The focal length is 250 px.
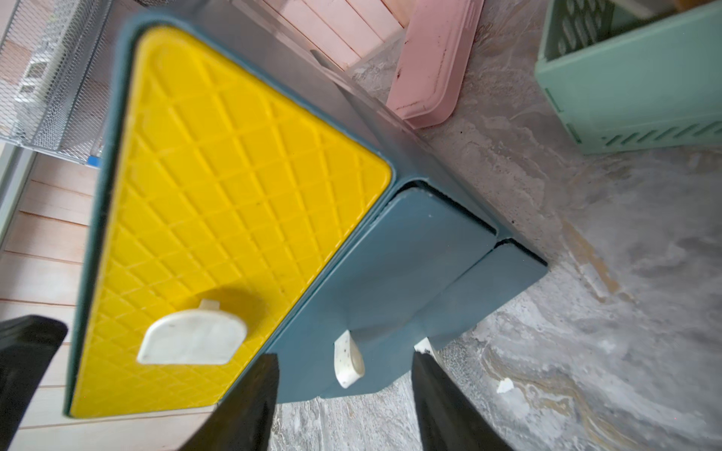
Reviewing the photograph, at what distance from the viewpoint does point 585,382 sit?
0.14 meters

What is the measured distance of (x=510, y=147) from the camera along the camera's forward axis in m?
0.21

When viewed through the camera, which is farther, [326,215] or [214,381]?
[214,381]

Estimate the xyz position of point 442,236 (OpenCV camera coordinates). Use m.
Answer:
(0.041, 0.006, 0.107)

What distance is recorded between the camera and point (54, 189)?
16.78 inches

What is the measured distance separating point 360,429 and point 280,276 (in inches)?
9.34

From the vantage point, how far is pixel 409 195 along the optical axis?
8.7cm

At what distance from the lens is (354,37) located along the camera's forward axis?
0.48 metres

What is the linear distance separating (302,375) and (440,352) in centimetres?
11.7

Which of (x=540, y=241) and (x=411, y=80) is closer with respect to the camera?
(x=540, y=241)

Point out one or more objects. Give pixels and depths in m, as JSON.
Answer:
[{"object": "pink tray", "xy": [433, 66], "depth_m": 0.271}]

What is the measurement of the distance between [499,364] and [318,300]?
14.5 cm

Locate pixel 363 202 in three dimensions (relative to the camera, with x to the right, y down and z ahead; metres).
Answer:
(0.006, -0.007, 0.087)

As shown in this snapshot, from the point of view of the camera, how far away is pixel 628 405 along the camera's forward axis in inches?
5.00

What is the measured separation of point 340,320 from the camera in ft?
0.43

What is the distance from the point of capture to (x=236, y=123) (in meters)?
0.06

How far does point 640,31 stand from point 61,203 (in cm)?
68.9

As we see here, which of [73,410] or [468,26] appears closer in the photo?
[73,410]
